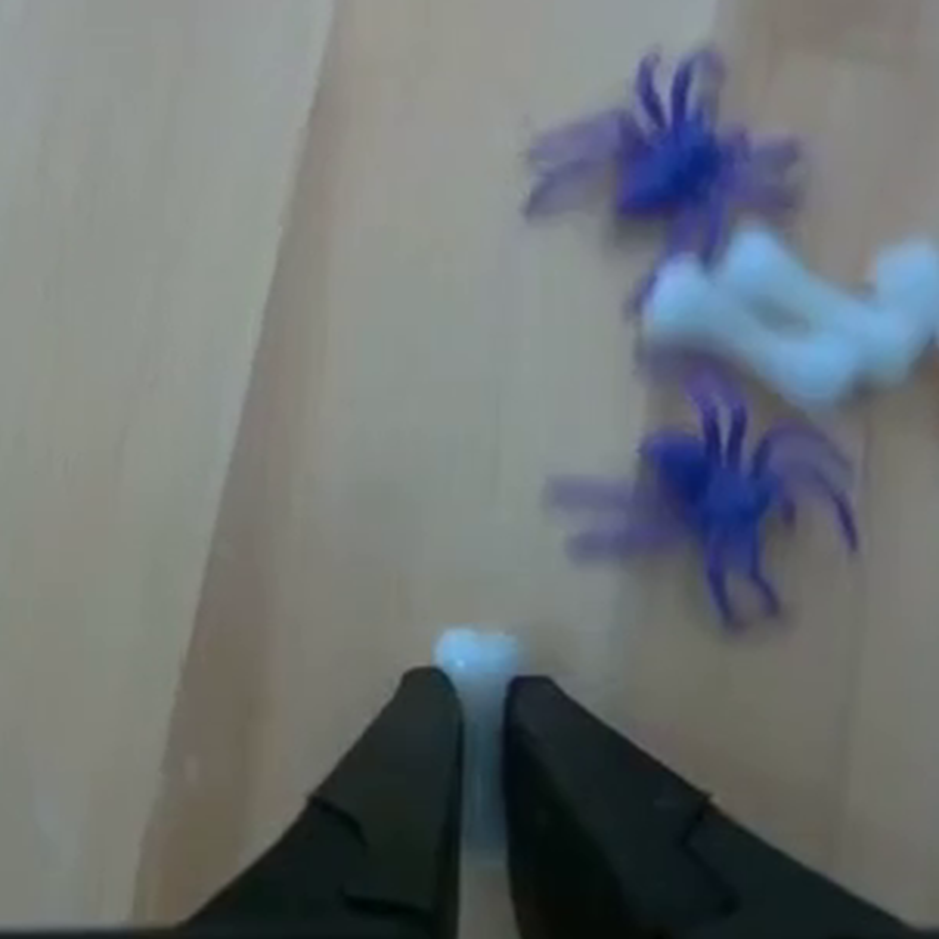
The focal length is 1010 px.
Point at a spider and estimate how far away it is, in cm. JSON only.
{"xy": [701, 178], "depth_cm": 11.9}
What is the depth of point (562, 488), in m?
0.12
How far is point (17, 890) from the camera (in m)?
0.11
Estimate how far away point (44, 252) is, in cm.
11.6
